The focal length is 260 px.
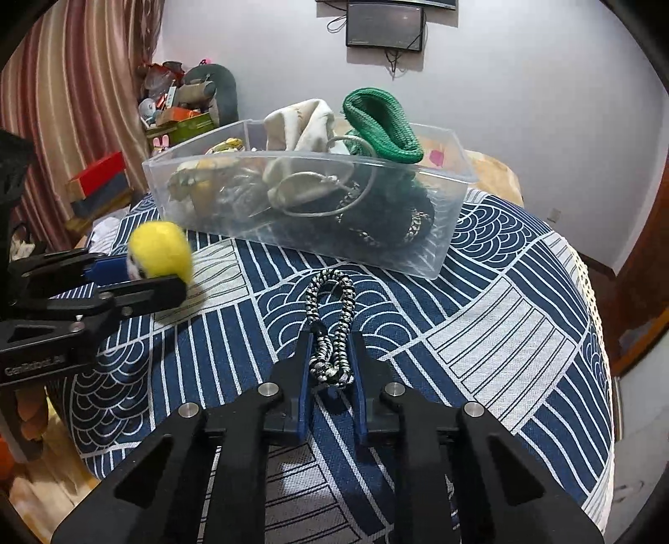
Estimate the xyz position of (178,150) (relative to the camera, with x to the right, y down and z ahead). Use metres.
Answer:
(-0.148, -0.127, 0.203)

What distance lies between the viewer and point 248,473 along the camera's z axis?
0.046m

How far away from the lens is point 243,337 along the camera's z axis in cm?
13.6

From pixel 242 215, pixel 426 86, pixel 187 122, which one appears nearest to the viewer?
pixel 242 215

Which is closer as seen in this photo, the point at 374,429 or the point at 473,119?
the point at 374,429

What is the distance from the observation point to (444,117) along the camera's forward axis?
3.621 feet

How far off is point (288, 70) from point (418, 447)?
1.720 metres

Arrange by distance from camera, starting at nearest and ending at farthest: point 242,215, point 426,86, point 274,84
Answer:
point 242,215, point 426,86, point 274,84

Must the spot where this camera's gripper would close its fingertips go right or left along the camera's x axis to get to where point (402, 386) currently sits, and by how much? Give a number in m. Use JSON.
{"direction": "right", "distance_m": 0.023}

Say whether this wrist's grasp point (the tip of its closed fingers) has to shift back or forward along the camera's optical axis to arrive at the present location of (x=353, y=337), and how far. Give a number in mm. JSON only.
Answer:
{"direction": "back", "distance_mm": 20}

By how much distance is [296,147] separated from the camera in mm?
146

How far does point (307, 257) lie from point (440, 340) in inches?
4.00

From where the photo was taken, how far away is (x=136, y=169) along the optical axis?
128.2 centimetres

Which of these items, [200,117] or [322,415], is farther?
[200,117]

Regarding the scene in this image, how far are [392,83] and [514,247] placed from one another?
139.1 cm

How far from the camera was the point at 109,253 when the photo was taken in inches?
8.44

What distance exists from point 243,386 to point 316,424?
4.0cm

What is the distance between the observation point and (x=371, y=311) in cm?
14.4

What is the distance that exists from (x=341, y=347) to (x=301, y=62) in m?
1.635

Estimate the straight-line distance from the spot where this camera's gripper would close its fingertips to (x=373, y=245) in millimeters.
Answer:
66

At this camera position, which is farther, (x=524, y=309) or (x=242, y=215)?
(x=242, y=215)

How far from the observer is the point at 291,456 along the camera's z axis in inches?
3.50

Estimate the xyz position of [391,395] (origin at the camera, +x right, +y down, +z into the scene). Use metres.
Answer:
(0.020, 0.036, 0.073)

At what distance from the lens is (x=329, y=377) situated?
3.95 inches

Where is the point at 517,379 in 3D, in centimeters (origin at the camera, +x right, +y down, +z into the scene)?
(9.9, 5.3, 10.0)

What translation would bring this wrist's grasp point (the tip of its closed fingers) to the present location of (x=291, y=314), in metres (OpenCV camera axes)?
(-0.022, -0.016, 0.017)

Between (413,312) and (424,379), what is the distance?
0.041 metres
